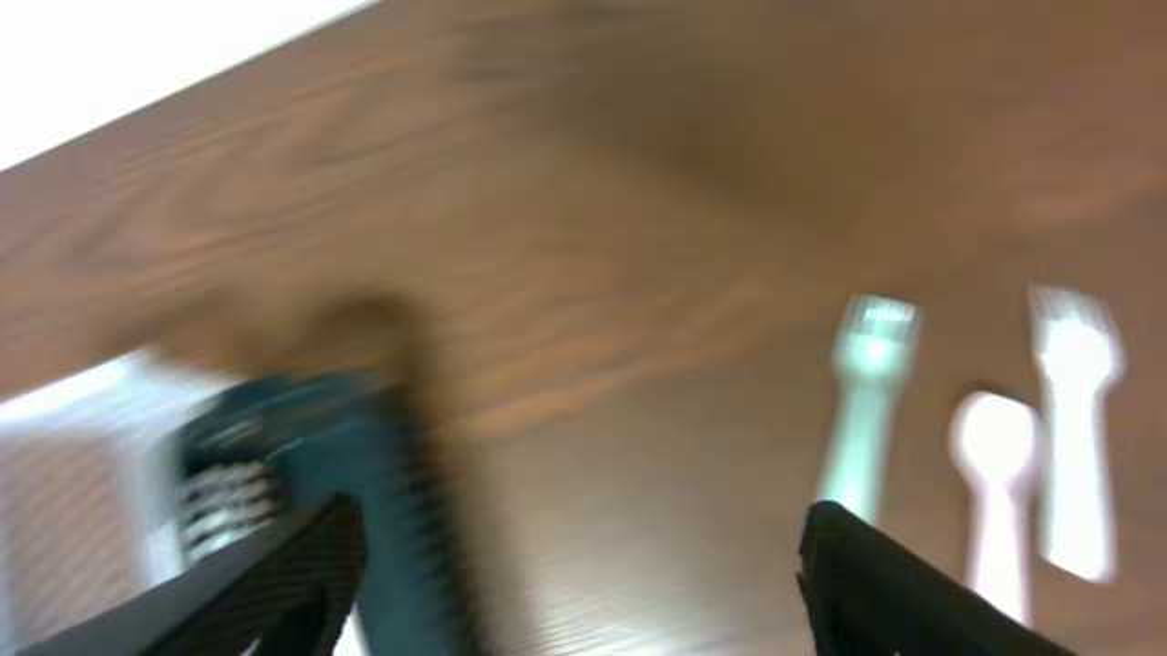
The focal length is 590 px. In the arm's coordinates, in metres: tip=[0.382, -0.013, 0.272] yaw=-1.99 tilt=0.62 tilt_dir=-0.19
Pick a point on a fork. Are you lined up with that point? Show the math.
Fork: at (1076, 334)
Where the gripper would land, going straight down: (653, 460)
Error right in the image ≈ 0.246 m
Error up in the image ≈ 0.076 m
Image right, in the arm's axes = (cos(yaw), sin(yaw)) = (cos(-1.99), sin(-1.99)) = (-0.407, -0.913)
Image up, in the arm's axes = (-sin(yaw), cos(yaw)) = (0.913, -0.407)
Move = error right × image right + error up × image up = 0.246 × (-0.407, -0.913) + 0.076 × (0.913, -0.407) = (-0.031, -0.256) m
New position = tip + move = (0.382, -0.013) + (-0.031, -0.256) = (0.351, -0.269) m
Distance to move = √((-0.031)² + (-0.256)²) = 0.258 m
Lined up (within 0.02 m)? 0.258 ≥ 0.02, so no
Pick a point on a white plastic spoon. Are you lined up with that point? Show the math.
White plastic spoon: at (994, 421)
Where the gripper would land, going straight down: (653, 460)
Error right in the image ≈ 0.198 m
Error up in the image ≈ 0.026 m
Image right, in the arm's axes = (cos(yaw), sin(yaw)) = (cos(-1.99), sin(-1.99)) = (-0.407, -0.913)
Image up, in the arm's axes = (-sin(yaw), cos(yaw)) = (0.913, -0.407)
Move = error right × image right + error up × image up = 0.198 × (-0.407, -0.913) + 0.026 × (0.913, -0.407) = (-0.057, -0.191) m
New position = tip + move = (0.382, -0.013) + (-0.057, -0.191) = (0.325, -0.204) m
Distance to move = √((-0.057)² + (-0.191)²) = 0.199 m
Lined up (within 0.02 m)? 0.199 ≥ 0.02, so no
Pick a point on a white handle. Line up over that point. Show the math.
White handle: at (1076, 507)
Where the gripper would land, going straight down: (653, 460)
Error right in the image ≈ 0.236 m
Error up in the image ≈ -0.022 m
Image right, in the arm's axes = (cos(yaw), sin(yaw)) = (cos(-1.99), sin(-1.99)) = (-0.407, -0.913)
Image up, in the arm's axes = (-sin(yaw), cos(yaw)) = (0.913, -0.407)
Move = error right × image right + error up × image up = 0.236 × (-0.407, -0.913) + (-0.022) × (0.913, -0.407) = (-0.116, -0.207) m
New position = tip + move = (0.382, -0.013) + (-0.116, -0.207) = (0.266, -0.220) m
Distance to move = √((-0.116)² + (-0.207)²) = 0.237 m
Lined up already (within 0.02 m)? 0.237 ≥ 0.02, so no
